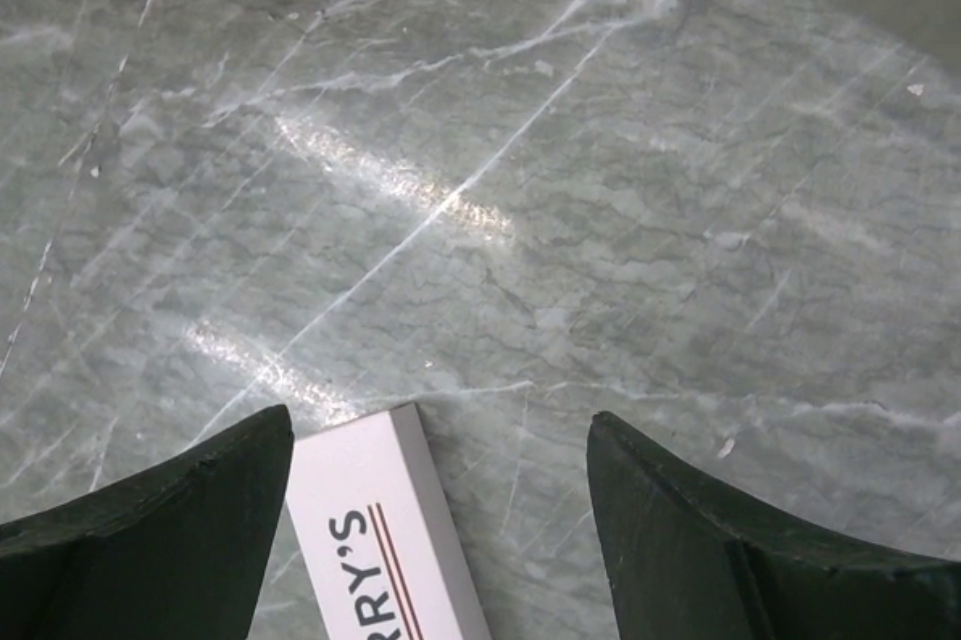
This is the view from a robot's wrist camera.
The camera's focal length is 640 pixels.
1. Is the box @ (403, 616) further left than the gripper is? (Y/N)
Y
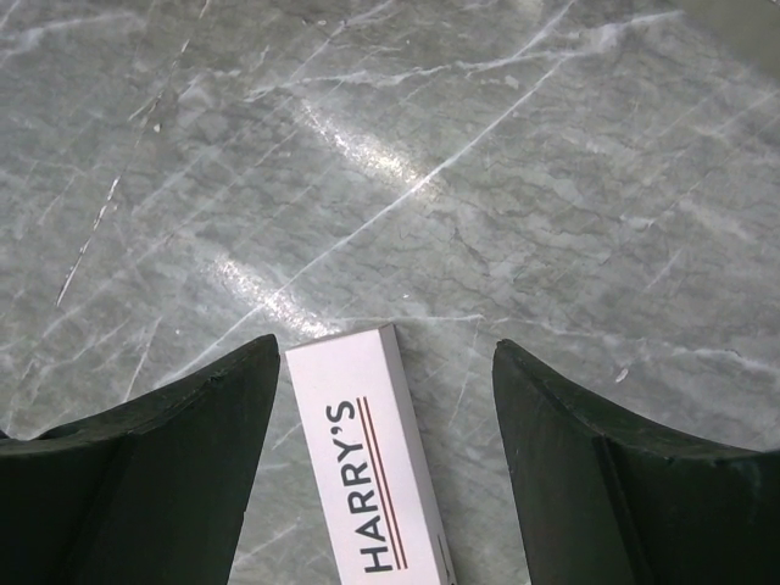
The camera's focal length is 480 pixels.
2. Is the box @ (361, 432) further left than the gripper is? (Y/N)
Y
